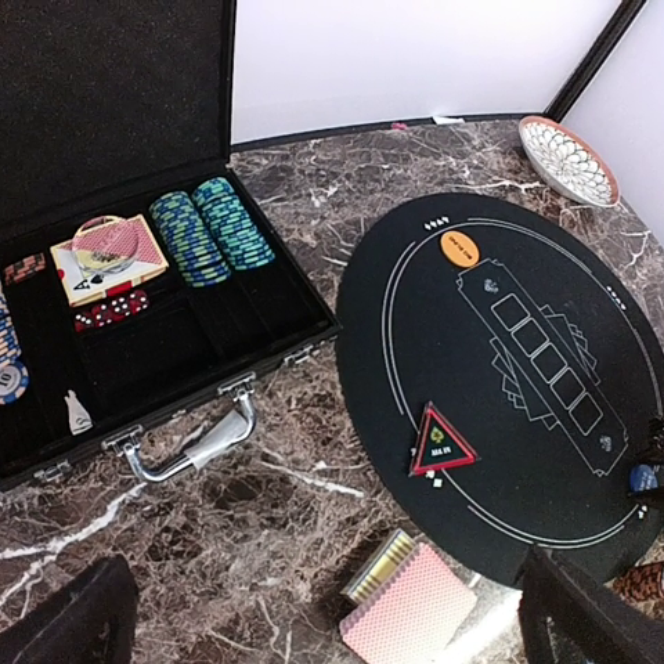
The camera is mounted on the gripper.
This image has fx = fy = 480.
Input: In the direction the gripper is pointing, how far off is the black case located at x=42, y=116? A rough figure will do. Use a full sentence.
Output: To be level with the black case located at x=42, y=116, the gripper must still advance 29 centimetres.
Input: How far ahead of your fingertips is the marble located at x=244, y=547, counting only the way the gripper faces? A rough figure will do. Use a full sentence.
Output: Along the tool axis, the marble located at x=244, y=547 sits beyond the tool tip by 17 centimetres.
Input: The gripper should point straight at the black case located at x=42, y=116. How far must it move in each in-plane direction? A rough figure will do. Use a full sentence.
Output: You point straight at the black case located at x=42, y=116 after moving 22 centimetres left and 12 centimetres up.
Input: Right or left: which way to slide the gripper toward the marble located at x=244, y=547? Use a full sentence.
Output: The marble located at x=244, y=547 is positioned to the gripper's left.
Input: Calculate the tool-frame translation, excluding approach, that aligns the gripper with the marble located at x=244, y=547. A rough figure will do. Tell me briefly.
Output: Go 6 centimetres left and 18 centimetres down.
